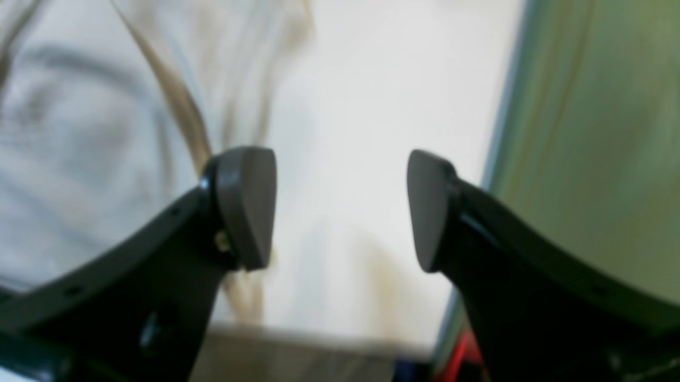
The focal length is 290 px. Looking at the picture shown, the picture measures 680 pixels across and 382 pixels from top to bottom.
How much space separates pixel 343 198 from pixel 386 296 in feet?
0.256

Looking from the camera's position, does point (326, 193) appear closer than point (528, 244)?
No

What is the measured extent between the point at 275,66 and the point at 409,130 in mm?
96

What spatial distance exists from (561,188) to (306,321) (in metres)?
0.208

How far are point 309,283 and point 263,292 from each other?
0.104ft

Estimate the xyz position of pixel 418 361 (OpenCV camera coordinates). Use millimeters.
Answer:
(58, 128, 218)

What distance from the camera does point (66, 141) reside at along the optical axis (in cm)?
17.4

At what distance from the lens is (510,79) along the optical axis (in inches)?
7.73

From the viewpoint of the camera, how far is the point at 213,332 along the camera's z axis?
19.9 centimetres

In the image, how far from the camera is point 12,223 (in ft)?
0.579

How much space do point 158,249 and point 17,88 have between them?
0.647 ft

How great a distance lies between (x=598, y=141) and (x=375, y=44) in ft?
0.577

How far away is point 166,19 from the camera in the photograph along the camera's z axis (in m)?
0.170

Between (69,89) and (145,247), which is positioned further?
(69,89)

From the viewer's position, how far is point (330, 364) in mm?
211

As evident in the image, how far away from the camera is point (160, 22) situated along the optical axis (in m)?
0.169

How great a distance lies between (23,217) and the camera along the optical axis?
17.7 cm

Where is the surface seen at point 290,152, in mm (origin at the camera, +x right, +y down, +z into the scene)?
(-33, -25, 189)

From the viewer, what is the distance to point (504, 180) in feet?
0.676

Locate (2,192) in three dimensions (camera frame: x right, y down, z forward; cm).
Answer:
(-20.6, 0.1, 17.3)

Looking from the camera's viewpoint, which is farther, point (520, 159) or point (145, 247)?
point (520, 159)
